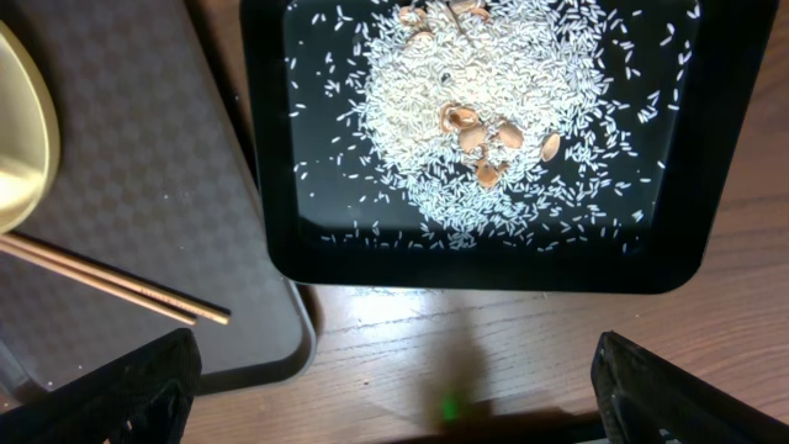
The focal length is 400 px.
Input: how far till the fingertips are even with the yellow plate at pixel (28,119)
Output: 209 millimeters
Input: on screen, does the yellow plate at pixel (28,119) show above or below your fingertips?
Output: above
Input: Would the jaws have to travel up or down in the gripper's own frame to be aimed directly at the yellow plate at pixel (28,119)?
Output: up
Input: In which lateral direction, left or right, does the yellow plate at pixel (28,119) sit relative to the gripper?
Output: left
